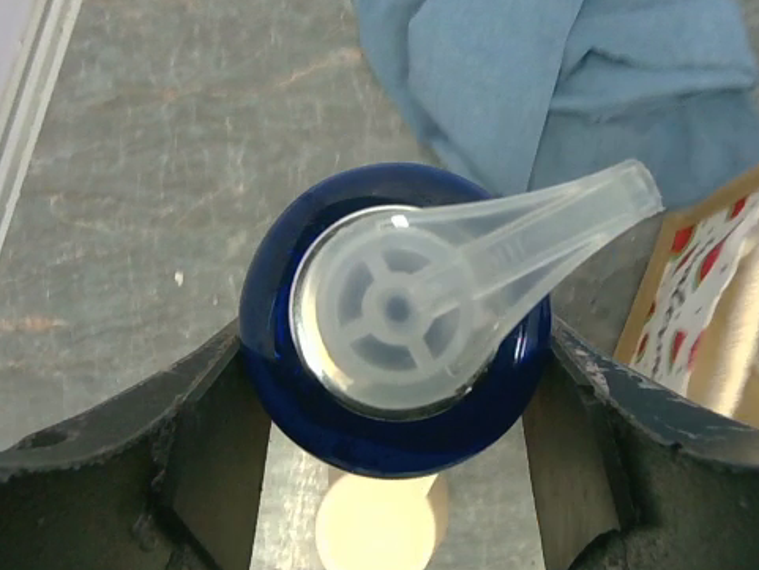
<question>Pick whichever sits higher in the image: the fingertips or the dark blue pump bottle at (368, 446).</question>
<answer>The fingertips are higher in the image.</answer>
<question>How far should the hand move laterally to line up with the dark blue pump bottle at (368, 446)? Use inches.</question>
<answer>Measured sideways from the fingers, the position of the dark blue pump bottle at (368, 446) is 0.2 inches to the left.</answer>
